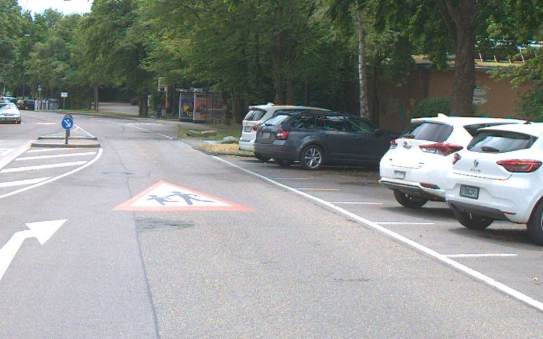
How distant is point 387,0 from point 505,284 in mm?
22336

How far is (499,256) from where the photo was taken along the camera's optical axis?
10.6m

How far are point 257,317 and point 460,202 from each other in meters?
6.18

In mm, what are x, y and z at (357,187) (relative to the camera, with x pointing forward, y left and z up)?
(19123, -1695, -339)

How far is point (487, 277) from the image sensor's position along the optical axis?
30.3ft

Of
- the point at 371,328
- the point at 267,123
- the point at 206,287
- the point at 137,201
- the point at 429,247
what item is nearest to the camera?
the point at 371,328

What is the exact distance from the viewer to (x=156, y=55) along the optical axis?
73795 millimetres

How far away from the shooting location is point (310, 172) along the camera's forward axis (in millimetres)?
23639

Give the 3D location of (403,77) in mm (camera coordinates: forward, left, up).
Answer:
(47608, -6516, 4374)

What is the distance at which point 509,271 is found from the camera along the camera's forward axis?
9.71 meters

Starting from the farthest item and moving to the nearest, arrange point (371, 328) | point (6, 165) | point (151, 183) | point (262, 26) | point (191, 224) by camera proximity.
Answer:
point (262, 26)
point (6, 165)
point (151, 183)
point (191, 224)
point (371, 328)

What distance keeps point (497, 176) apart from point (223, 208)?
4.19 m

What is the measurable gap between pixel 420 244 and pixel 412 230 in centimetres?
123

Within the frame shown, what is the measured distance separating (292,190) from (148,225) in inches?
240

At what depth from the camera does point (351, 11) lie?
32938 mm

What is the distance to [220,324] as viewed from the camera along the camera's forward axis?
6.90 metres

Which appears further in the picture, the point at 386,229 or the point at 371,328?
the point at 386,229

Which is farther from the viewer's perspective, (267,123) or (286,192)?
(267,123)

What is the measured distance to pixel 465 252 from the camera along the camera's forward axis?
425 inches

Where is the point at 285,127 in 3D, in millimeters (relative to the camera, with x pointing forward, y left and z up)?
(24306, -355, 1040)

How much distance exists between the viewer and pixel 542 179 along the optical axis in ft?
36.8

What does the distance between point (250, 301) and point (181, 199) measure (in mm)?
8018

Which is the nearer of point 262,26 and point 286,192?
point 286,192
